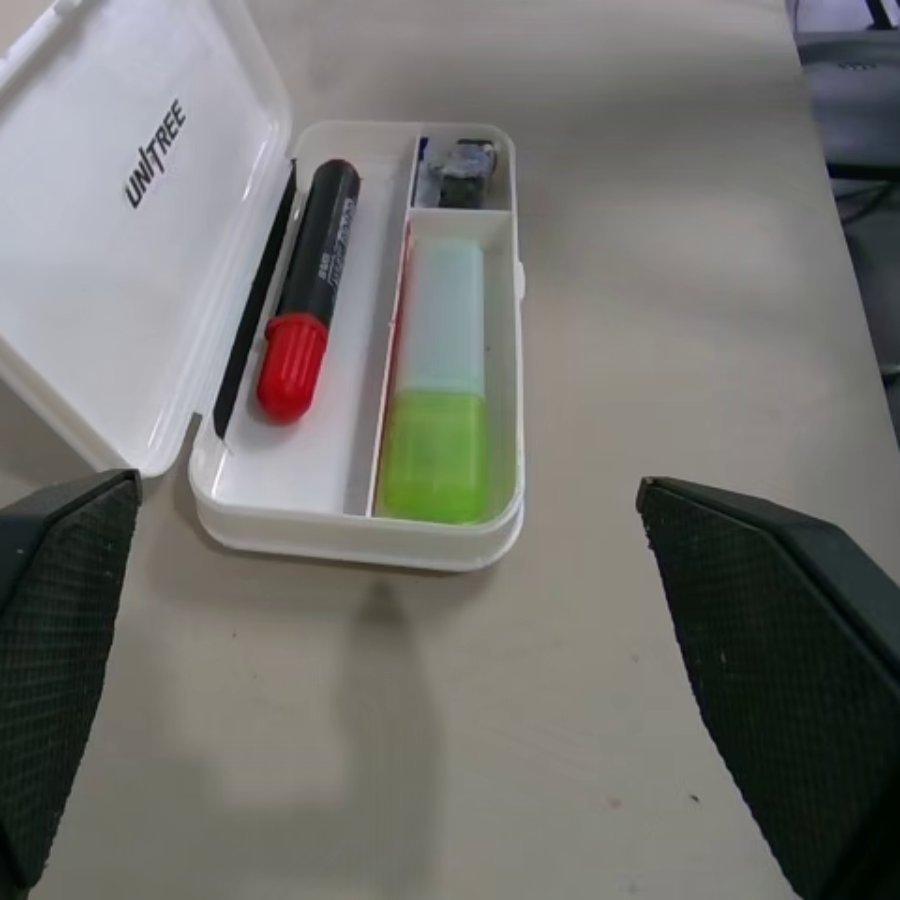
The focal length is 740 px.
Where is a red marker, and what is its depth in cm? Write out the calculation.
Pixel: (295, 332)
Edges: (284, 285), (334, 296)
Apparent size = √((334 - 284)² + (296 - 285)²) = 51 px
Real size ≈ 1.6 cm
Depth = focal length × real size / apparent size = 740 × 1.6 / 51 = 23.2 cm
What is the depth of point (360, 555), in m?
0.183
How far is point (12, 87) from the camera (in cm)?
16.2
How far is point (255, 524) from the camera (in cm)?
18.2
